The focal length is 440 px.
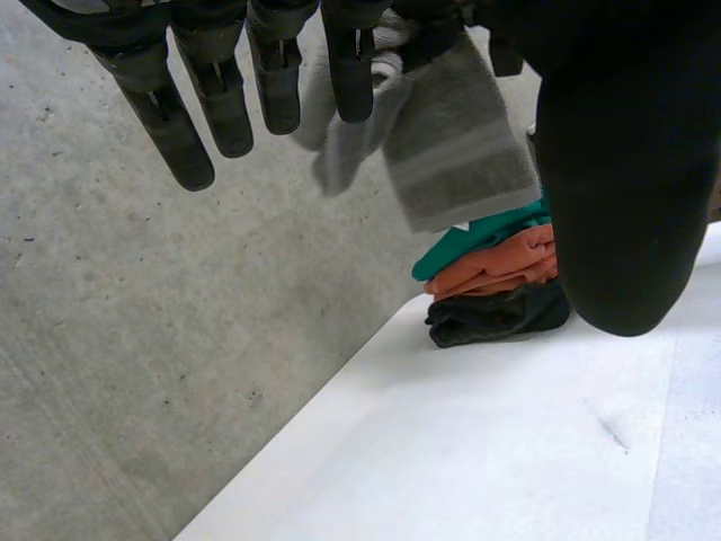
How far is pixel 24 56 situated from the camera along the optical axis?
586 mm

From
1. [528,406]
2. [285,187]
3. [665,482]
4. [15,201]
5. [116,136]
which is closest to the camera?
[665,482]

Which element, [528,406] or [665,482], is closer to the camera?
[665,482]

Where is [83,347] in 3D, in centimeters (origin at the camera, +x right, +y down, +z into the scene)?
(-35.7, 9.4, 56.3)

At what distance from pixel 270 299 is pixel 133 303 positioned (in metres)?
0.22

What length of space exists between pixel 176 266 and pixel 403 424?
15.94 inches

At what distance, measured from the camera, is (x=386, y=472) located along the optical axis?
1.559ft

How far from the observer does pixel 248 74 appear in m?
0.83

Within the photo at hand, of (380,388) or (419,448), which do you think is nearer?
(419,448)

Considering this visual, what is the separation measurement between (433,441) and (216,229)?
1.548ft

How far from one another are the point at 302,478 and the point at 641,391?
0.39 m

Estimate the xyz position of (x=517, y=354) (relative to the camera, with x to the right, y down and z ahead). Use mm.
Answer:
(197, 101, 559)

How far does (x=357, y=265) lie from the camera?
92.1 cm

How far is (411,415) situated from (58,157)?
57.8cm

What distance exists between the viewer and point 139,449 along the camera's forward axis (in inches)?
22.91

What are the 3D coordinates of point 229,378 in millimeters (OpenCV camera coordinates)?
(-206, 162, 687)

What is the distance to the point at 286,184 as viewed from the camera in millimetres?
841

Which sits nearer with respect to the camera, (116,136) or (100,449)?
(100,449)

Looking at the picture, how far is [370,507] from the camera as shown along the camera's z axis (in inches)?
17.28

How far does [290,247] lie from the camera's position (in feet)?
2.68

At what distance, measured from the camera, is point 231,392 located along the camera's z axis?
68.3cm

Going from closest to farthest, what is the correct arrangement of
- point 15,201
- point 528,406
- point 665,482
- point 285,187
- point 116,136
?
point 665,482 → point 528,406 → point 15,201 → point 116,136 → point 285,187

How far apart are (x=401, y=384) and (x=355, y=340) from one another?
0.24m
